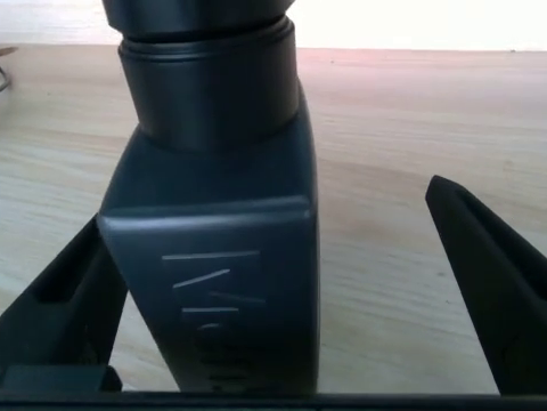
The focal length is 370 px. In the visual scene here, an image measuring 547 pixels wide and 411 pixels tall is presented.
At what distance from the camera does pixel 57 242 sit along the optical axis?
0.658ft

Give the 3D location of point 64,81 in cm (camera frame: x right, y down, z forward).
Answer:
(-23.9, -14.1, 41.3)

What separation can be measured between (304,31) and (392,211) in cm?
27.1

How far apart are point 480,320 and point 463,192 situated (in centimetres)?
3.7

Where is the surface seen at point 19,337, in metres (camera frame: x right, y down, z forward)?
(-0.046, 0.024, 0.065)

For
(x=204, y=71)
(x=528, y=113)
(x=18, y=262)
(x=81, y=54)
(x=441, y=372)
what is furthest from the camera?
(x=81, y=54)

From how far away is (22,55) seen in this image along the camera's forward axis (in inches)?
20.44

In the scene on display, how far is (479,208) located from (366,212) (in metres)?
0.097

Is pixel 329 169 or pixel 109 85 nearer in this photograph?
pixel 329 169

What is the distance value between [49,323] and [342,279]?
124 mm

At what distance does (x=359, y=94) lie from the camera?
30.6cm

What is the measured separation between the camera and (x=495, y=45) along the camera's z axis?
347mm

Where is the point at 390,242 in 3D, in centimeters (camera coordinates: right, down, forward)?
(5.7, 1.8, 18.1)

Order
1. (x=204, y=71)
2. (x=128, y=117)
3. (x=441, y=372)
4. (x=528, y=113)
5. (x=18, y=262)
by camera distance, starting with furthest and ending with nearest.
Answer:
(x=128, y=117), (x=528, y=113), (x=18, y=262), (x=441, y=372), (x=204, y=71)

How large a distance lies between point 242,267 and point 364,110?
0.251 metres

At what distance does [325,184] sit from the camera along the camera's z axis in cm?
22.0

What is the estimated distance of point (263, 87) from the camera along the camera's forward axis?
0.063 m

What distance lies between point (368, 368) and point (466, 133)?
18.3cm

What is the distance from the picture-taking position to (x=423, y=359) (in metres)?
0.138

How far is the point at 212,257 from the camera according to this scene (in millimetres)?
60

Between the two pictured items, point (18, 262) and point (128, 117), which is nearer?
point (18, 262)

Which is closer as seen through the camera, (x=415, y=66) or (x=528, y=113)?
(x=528, y=113)

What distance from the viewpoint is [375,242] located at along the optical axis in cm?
18.2
